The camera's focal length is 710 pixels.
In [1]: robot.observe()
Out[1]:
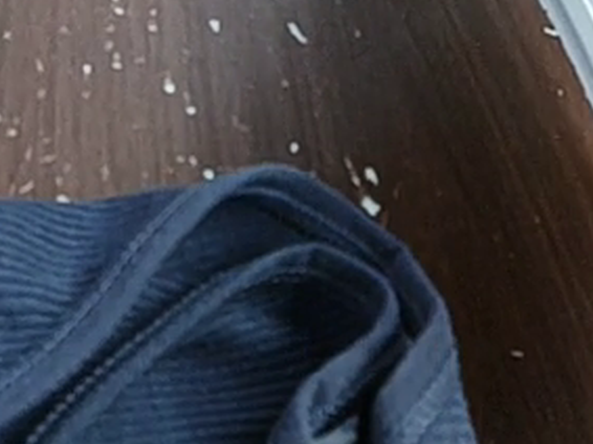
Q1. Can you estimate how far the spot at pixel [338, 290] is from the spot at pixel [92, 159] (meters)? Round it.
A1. About 0.05 metres.

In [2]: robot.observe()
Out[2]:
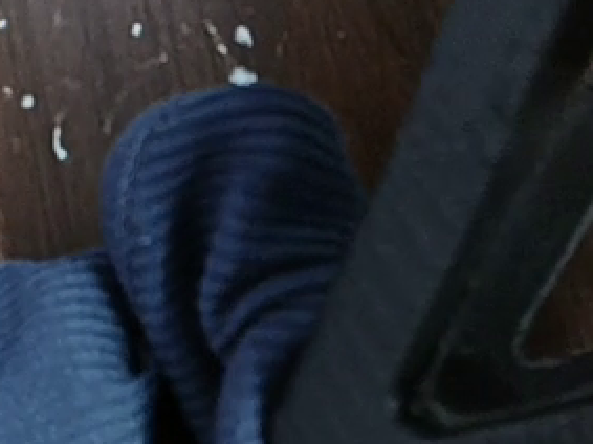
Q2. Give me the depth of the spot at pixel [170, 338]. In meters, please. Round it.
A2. Close to 0.08 metres.

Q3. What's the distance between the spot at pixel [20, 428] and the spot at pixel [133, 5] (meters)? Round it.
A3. Estimated: 0.07 metres.

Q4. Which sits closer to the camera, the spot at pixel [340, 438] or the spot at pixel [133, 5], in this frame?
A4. Looks like the spot at pixel [340, 438].

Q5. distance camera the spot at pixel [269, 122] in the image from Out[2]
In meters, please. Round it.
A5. I'd estimate 0.08 metres.

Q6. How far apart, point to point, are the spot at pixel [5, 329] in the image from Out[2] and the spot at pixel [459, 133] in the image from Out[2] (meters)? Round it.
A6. My estimate is 0.06 metres.

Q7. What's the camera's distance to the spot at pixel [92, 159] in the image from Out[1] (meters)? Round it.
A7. Estimated at 0.12 metres.

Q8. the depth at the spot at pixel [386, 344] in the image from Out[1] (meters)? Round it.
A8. 0.10 metres.

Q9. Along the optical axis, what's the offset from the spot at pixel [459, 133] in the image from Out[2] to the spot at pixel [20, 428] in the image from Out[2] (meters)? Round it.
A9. About 0.03 metres.

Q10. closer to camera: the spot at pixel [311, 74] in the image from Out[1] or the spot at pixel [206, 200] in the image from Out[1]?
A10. The spot at pixel [206, 200] in the image from Out[1] is in front.

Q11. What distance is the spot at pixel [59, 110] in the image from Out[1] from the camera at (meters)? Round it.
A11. Estimated at 0.12 metres.

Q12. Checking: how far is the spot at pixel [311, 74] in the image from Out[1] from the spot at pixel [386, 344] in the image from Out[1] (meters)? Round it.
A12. Somewhere around 0.08 metres.

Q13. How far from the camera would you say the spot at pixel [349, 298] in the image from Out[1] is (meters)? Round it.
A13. The spot at pixel [349, 298] in the image from Out[1] sits about 0.11 metres away.

